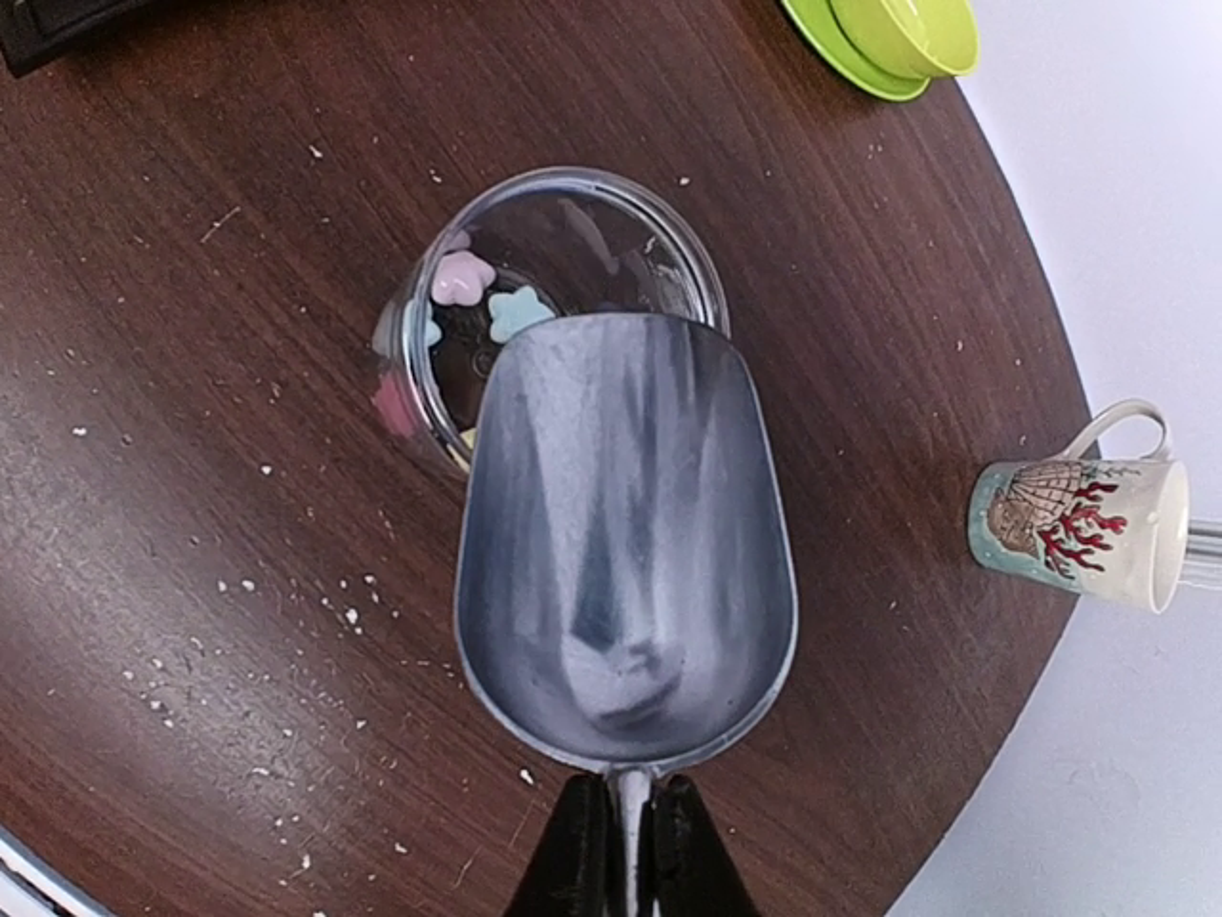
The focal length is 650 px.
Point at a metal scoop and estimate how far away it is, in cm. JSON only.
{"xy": [625, 621], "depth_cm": 10.2}
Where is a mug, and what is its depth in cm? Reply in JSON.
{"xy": [1075, 524], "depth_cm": 31.5}
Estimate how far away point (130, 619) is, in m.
0.18
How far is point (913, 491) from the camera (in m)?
0.36
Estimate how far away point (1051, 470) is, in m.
0.35
